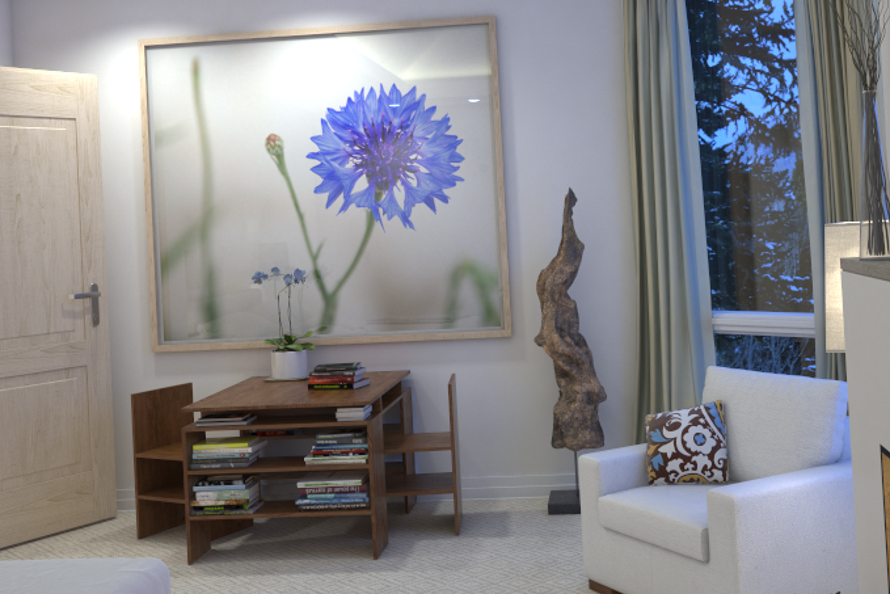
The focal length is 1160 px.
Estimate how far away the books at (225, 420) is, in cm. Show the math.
Edge pixels: (194, 423), (255, 418)
Physical span ≈ 24.0 cm
Span in pixels = sqrt((255 - 194)^2 + (423 - 418)^2) = 61 px
Depth = focal length * physical span / span in pixels = 1160 * 24.0 / 61 = 456.4 cm
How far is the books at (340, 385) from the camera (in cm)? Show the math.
Edge pixels: (308, 383), (369, 384)
Physical span ≈ 25.3 cm
Span in pixels = sqrt((369 - 308)^2 + (384 - 383)^2) = 61 px
Depth = focal length * physical span / span in pixels = 1160 * 25.3 / 61 = 481.1 cm
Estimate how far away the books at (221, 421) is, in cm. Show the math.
Edge pixels: (194, 423), (255, 418)
Physical span ≈ 24.0 cm
Span in pixels = sqrt((255 - 194)^2 + (423 - 418)^2) = 61 px
Depth = focal length * physical span / span in pixels = 1160 * 24.0 / 61 = 456.4 cm
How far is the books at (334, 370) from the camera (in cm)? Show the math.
Edge pixels: (309, 374), (366, 370)
Physical span ≈ 23.5 cm
Span in pixels = sqrt((366 - 309)^2 + (374 - 370)^2) = 57 px
Depth = focal length * physical span / span in pixels = 1160 * 23.5 / 57 = 478.2 cm
